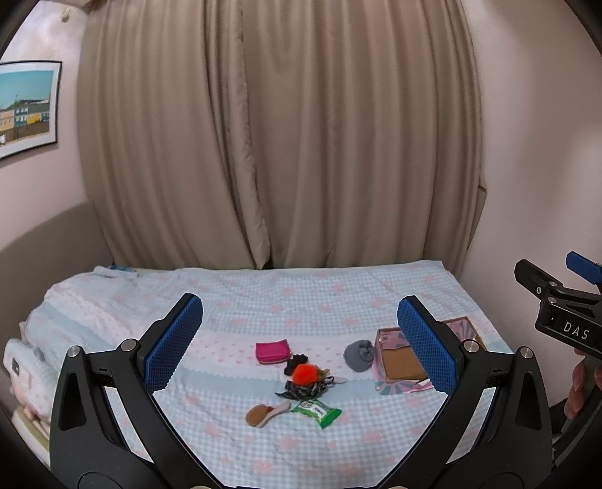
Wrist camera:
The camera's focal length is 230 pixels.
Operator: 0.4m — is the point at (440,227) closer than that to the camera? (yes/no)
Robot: no
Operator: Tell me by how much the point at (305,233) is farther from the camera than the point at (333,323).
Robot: 0.272m
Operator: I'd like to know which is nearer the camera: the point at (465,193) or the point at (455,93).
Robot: the point at (455,93)
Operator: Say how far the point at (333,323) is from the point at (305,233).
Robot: 0.422m
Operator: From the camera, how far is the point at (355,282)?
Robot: 0.909m
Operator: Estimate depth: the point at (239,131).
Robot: 0.822m
